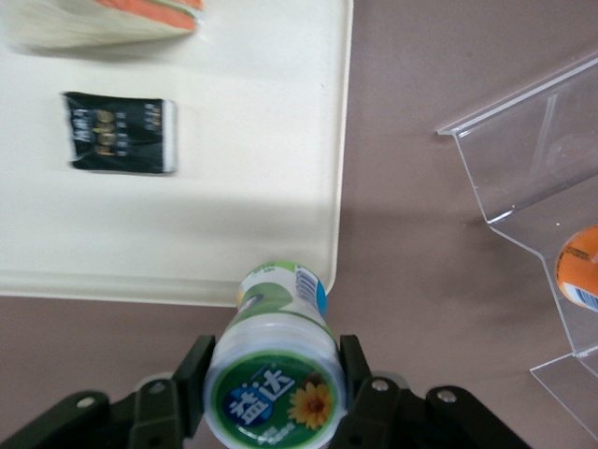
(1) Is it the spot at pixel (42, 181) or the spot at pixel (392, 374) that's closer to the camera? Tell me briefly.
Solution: The spot at pixel (392, 374), by the look of it.
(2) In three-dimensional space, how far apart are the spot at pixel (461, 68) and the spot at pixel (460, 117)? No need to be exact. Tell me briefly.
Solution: I'd say 4 centimetres.
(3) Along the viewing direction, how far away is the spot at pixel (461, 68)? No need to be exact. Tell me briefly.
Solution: It's about 27 centimetres away.
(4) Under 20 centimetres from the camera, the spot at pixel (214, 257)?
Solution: No.
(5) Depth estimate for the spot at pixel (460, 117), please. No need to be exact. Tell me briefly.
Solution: About 28 centimetres from the camera.
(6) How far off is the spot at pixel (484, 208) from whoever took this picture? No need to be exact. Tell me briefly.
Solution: The camera is 30 centimetres from the spot at pixel (484, 208).
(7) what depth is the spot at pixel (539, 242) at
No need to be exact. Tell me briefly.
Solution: 30 centimetres.
